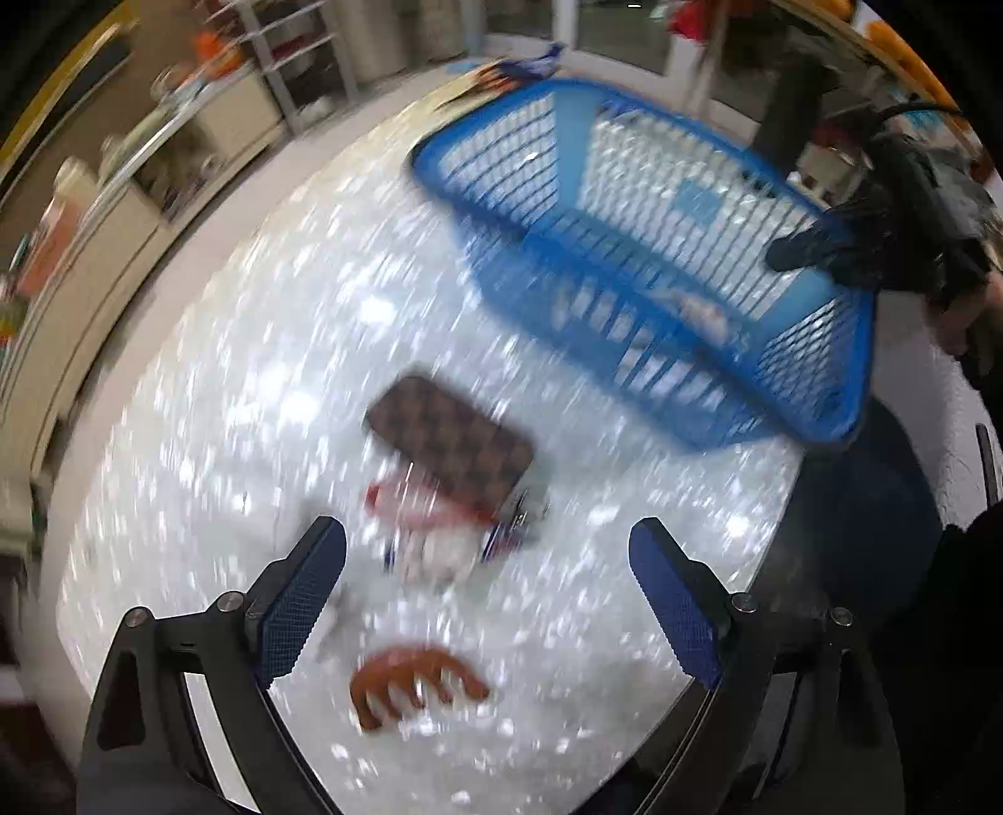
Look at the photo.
A grasp on the checkered brown case requires a jaw opening of about 4.9cm.
From where the picture was taken, the checkered brown case is about 22.4cm away.
